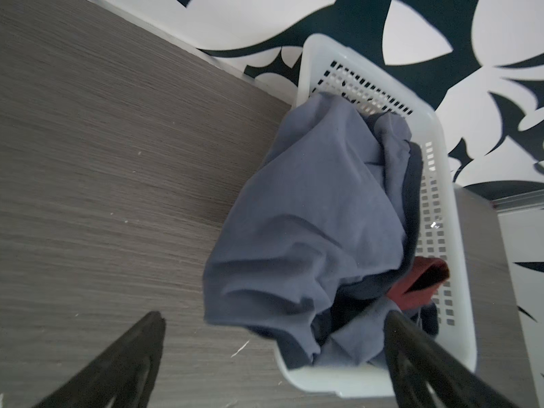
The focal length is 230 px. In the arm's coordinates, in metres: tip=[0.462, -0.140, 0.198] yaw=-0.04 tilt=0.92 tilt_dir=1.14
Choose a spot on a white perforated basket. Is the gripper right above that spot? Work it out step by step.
White perforated basket: pixel (336, 71)
Spot straight below the gripper: (192, 304)
Offset right in the picture: about 0.150 m
Offset up in the picture: about 0.281 m
Picture right, in the arm's axes = (cos(yaw), sin(yaw)) = (cos(-0.04), sin(-0.04)) = (0.999, -0.040)
Picture up, in the arm's axes = (-sin(yaw), cos(yaw)) = (0.040, 0.999)
Move = offset right * picture right + offset up * picture up = 0.150 * (0.999, -0.040) + 0.281 * (0.040, 0.999) = (0.161, 0.275) m
New position = tip + move = (0.462, -0.140) + (0.161, 0.275) = (0.623, 0.135) m
Length of the move = sqrt(0.161^2 + 0.275^2) = 0.319 m
Lined up (within 0.02 m)? 0.319 >= 0.02, so no
